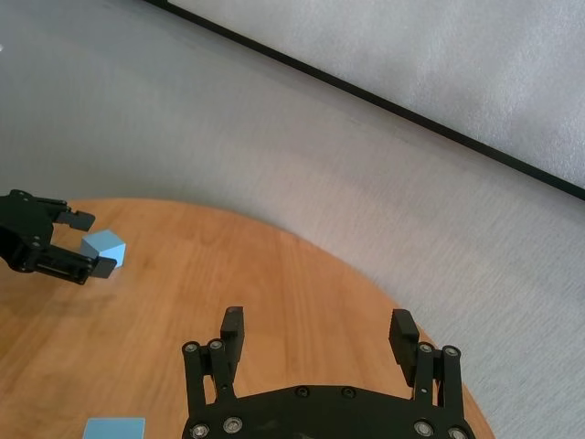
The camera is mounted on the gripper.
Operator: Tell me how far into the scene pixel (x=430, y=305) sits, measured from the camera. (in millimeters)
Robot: 550 mm
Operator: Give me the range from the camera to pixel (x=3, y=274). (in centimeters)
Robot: 32.7 cm
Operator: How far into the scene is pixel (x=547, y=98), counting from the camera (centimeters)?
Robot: 39.9 cm
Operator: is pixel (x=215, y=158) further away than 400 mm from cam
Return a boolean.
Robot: true
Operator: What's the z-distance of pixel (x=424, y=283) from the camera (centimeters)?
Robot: 54.4 cm
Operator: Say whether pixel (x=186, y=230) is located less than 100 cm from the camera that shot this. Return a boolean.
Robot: true
